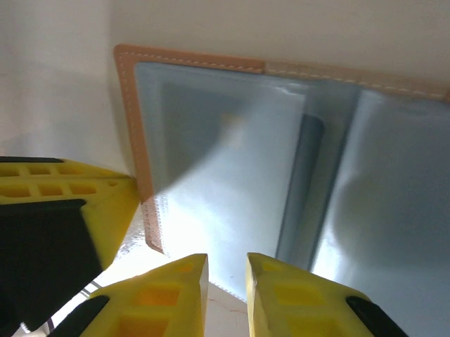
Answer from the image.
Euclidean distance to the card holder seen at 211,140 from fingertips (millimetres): 43
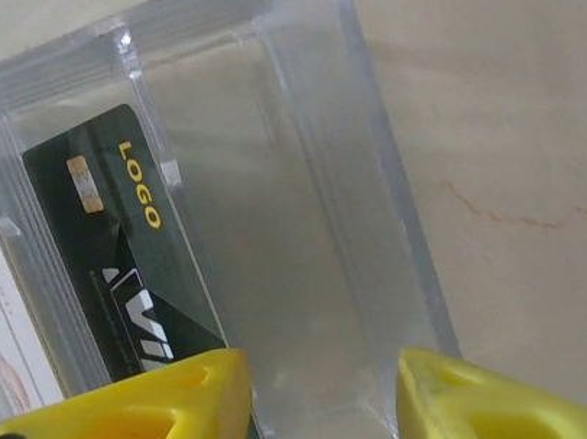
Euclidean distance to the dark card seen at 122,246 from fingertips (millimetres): 43
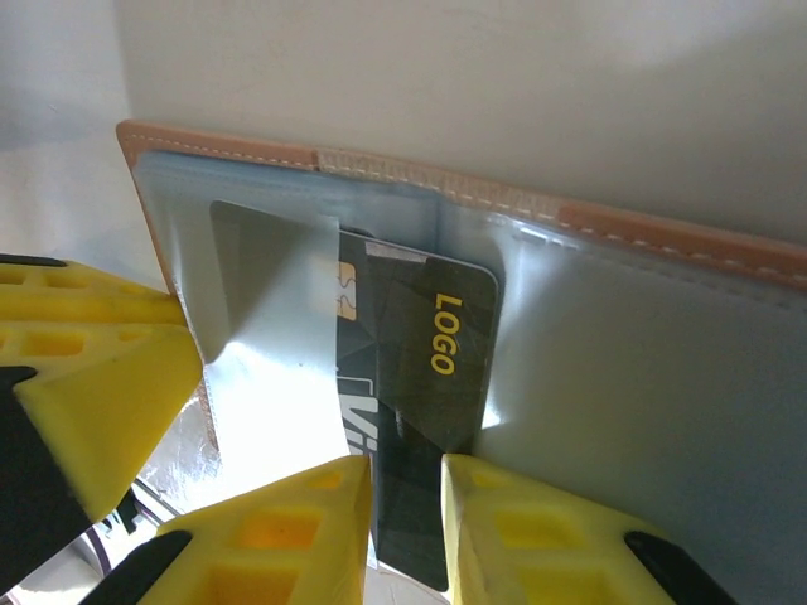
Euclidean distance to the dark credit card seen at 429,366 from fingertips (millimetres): 26
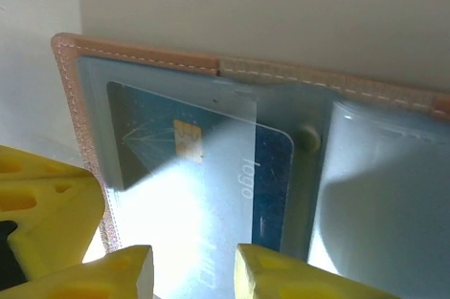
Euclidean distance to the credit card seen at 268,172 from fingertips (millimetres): 31
